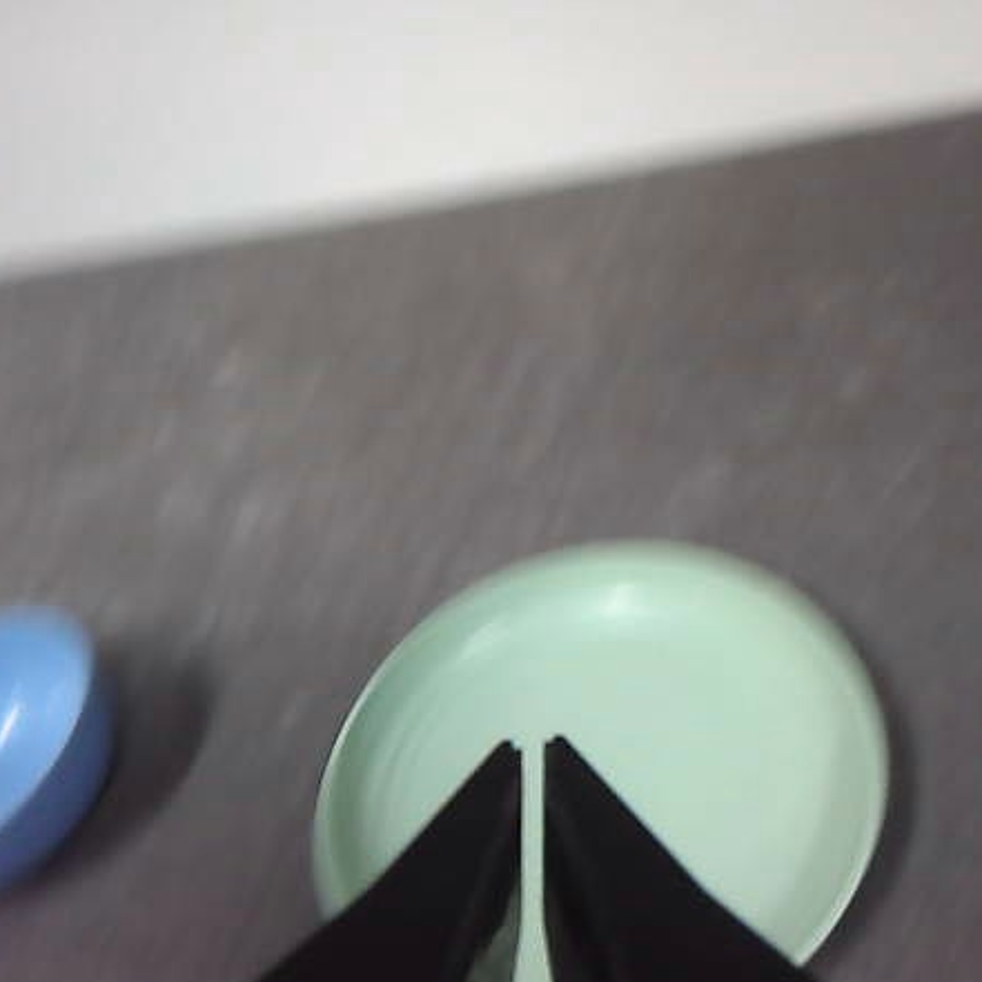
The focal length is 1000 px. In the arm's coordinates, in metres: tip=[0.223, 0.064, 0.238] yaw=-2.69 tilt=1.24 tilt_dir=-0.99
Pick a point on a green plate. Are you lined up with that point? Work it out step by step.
Green plate: at (689, 735)
Going straight down, the gripper lands: below the picture
Offset right in the picture ≈ -0.011 m
Offset up in the picture ≈ 0.158 m
Picture right, in the arm's axes = (cos(yaw), sin(yaw)) = (cos(-2.69), sin(-2.69)) = (-0.900, -0.436)
Picture up, in the arm's axes = (-sin(yaw), cos(yaw)) = (0.436, -0.900)
Move = offset right × picture right + offset up × picture up = -0.011 × (-0.900, -0.436) + 0.158 × (0.436, -0.900) = (0.079, -0.137) m
Target = tip + move = (0.223, 0.064) + (0.079, -0.137) = (0.302, -0.073) m
Length of the move = √(0.079² + (-0.137)²) = 0.158 m
Lined up (within 0.02 m)? 0.158 ≥ 0.02, so no
